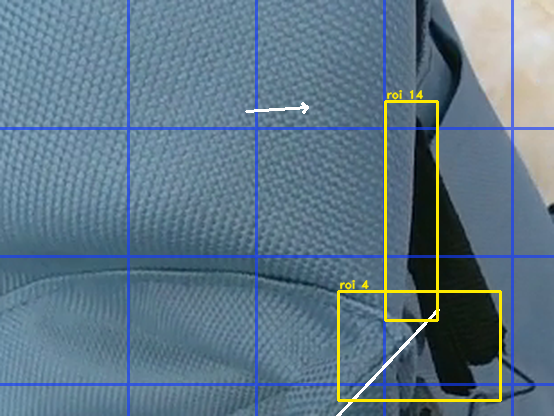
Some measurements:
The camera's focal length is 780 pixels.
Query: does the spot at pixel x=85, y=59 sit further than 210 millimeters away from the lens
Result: no
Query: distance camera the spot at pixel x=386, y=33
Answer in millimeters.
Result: approximately 111 millimeters
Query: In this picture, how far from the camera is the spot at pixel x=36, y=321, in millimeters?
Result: approximately 150 millimeters
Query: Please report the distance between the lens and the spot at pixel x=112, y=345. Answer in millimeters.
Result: approximately 145 millimeters
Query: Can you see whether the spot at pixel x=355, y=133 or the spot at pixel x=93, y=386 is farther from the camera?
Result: the spot at pixel x=93, y=386
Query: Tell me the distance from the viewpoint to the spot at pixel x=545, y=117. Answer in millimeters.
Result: approximately 439 millimeters
